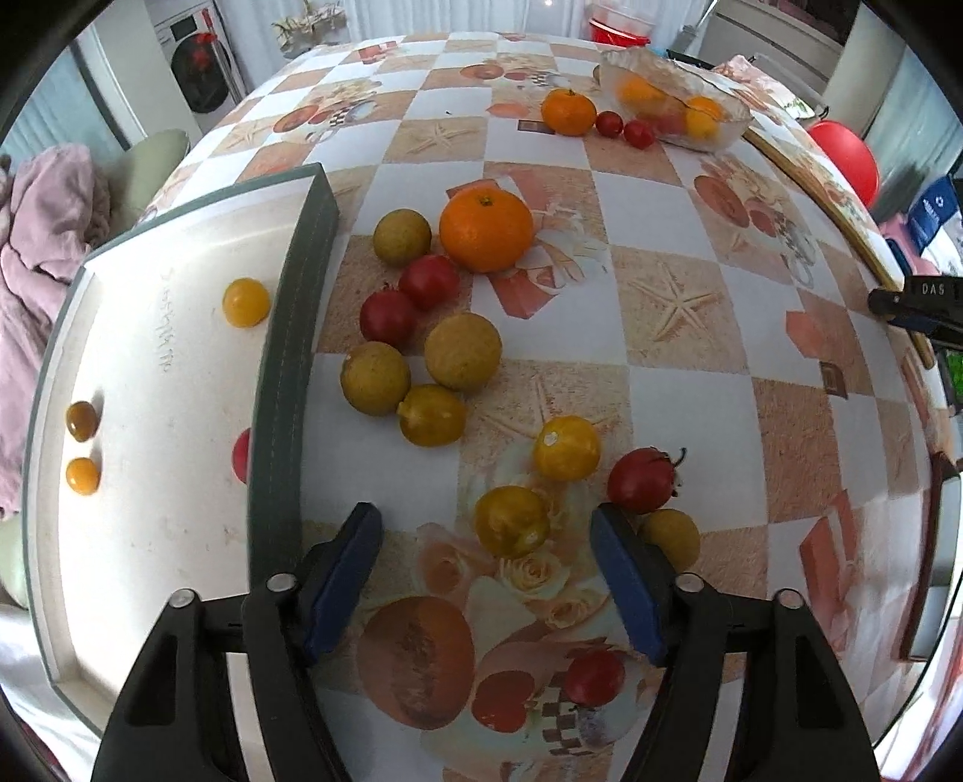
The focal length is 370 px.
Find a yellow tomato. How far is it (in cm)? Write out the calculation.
Position in the image: (566, 446)
Edge pixels: (534, 448), (600, 448)
Apparent size = 600 − 534 = 66 px
True size ≈ 2.1 cm
Distance = focal length × true size / apparent size = 370 × 2.1 / 66 = 11.8 cm
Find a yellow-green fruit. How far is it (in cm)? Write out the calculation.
Position in the image: (376, 376)
Edge pixels: (358, 411), (390, 347)
Apparent size = √((390 − 358)² + (411 − 347)²) = 72 px
True size ≈ 2.4 cm
Distance = focal length × true size / apparent size = 370 × 2.4 / 72 = 12.3 cm
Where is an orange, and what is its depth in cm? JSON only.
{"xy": [486, 226], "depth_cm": 12.9}
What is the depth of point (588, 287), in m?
0.152
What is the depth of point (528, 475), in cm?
12.7
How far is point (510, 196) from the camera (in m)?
0.134
